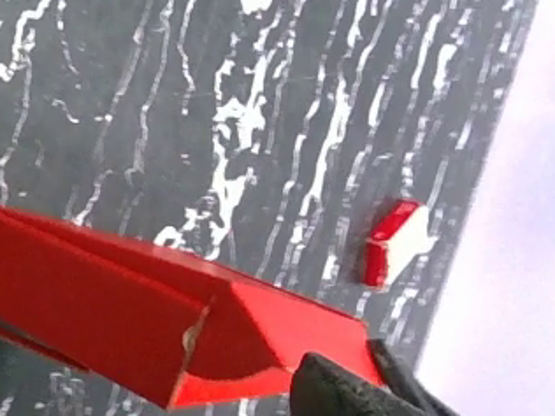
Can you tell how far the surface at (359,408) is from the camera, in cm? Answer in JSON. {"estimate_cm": 11.4}
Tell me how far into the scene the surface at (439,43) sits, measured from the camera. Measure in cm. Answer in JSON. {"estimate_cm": 57.8}
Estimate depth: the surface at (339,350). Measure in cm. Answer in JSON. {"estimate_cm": 23.6}
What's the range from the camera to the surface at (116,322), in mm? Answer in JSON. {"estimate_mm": 174}
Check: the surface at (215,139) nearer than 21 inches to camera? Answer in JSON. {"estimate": true}
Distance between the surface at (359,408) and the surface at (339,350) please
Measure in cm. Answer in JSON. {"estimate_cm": 12.3}
